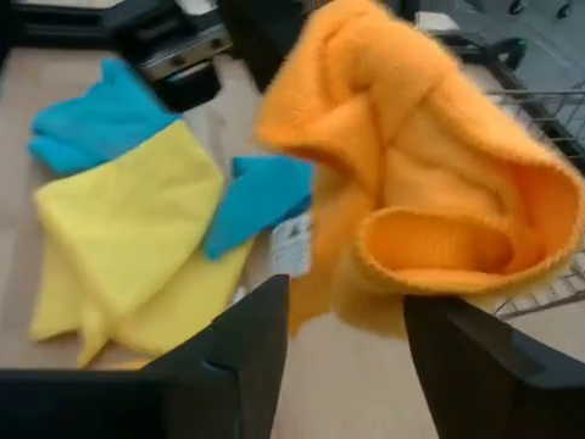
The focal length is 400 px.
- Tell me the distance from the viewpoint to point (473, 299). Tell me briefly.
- The depth is 9.0 centimeters.
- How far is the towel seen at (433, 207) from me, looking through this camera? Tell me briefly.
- Estimated at 9.9 centimeters.
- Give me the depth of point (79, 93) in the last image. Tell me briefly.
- The depth is 47.2 centimeters.
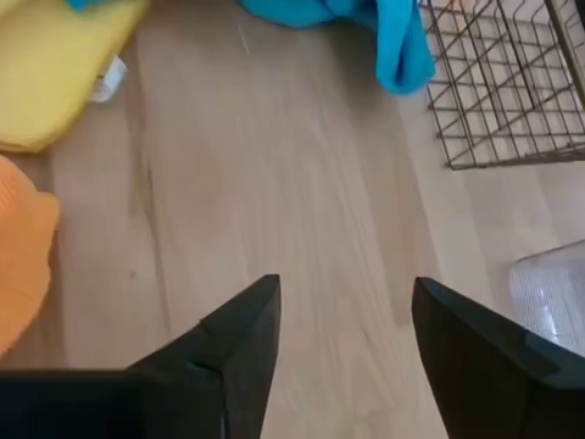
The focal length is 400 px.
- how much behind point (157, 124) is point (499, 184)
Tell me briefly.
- Just about 9.1 centimeters.
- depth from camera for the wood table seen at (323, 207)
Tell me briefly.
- It's about 25.6 centimeters away.
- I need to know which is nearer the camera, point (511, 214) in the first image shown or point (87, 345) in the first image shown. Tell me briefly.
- Point (511, 214) in the first image shown is closest.
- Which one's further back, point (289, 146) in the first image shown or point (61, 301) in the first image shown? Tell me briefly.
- Point (61, 301) in the first image shown, it's more distant.
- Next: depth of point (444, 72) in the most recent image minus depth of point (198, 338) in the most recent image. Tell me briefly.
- Around 26.6 centimeters deeper.
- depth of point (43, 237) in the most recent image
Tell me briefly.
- 17.3 centimeters or so.
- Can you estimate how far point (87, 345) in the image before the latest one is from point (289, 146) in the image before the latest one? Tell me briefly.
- Around 24.6 centimeters, point to point.
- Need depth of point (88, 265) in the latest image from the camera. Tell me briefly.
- 20.0 centimeters.
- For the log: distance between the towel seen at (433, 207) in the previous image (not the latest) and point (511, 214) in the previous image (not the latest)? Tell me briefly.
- About 2.0 centimeters.
